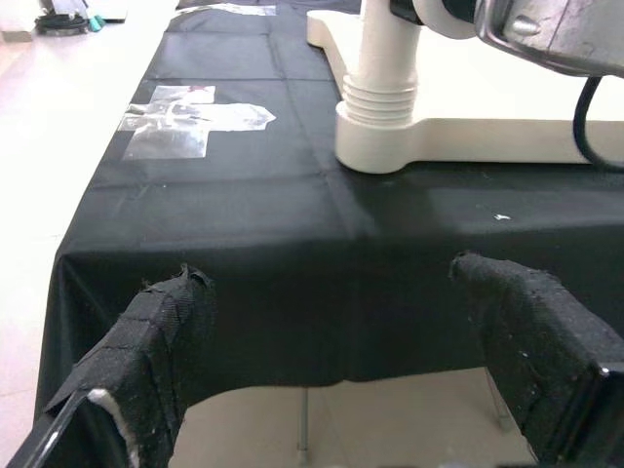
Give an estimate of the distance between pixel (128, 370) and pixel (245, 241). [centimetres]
~16.7 centimetres.
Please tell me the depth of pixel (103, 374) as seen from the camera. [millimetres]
~63 millimetres.
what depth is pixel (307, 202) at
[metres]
~0.255 metres.
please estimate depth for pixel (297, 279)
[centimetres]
~23.5 centimetres.
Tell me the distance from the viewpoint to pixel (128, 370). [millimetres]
~64 millimetres.
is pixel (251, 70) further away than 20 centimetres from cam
Yep.
